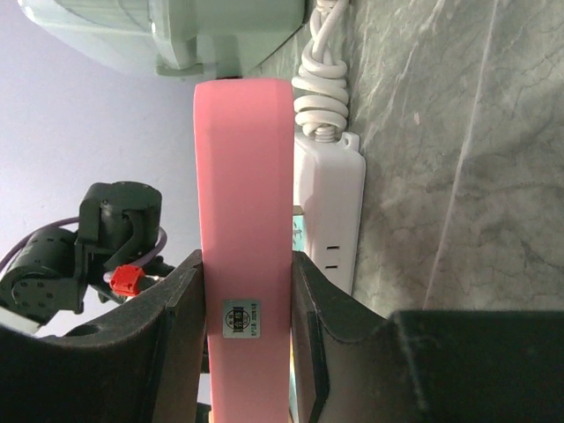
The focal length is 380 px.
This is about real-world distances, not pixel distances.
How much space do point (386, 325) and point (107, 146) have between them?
83.1 cm

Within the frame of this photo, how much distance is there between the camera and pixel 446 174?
0.482 feet

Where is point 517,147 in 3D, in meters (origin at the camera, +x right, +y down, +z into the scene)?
(0.069, -0.019, 0.114)

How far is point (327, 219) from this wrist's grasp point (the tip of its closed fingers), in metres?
0.083

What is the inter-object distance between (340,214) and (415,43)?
97mm

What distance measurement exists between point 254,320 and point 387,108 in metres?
0.121

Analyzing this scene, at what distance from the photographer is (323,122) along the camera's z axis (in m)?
0.232

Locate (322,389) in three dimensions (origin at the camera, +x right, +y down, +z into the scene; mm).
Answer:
(7, 31, 66)

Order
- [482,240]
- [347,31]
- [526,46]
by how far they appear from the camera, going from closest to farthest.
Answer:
1. [526,46]
2. [482,240]
3. [347,31]

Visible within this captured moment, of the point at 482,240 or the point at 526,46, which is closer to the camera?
the point at 526,46

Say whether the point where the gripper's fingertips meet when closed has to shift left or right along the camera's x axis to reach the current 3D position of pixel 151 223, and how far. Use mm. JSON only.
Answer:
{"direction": "left", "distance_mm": 108}

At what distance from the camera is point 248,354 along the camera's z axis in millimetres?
138

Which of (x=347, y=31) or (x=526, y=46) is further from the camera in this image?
(x=347, y=31)

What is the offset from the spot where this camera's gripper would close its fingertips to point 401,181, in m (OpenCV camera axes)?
(0.067, -0.032, 0.030)

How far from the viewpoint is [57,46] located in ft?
2.425

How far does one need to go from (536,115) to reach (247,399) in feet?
0.440

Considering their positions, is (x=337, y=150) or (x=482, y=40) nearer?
(x=482, y=40)

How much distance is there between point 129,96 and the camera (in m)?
0.775

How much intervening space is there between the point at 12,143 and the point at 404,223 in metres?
0.817

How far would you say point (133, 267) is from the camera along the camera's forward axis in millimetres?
345

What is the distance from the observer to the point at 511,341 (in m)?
0.033

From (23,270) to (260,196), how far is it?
31.1 cm

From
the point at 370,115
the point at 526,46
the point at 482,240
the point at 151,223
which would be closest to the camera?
the point at 526,46

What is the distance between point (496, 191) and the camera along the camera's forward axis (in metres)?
0.123

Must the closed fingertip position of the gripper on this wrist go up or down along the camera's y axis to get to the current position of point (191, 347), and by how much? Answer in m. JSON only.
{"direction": "down", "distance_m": 0.021}

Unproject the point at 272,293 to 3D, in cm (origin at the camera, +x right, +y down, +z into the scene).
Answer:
(-0.3, 2.8, 13.1)

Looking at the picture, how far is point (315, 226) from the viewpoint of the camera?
0.223 metres
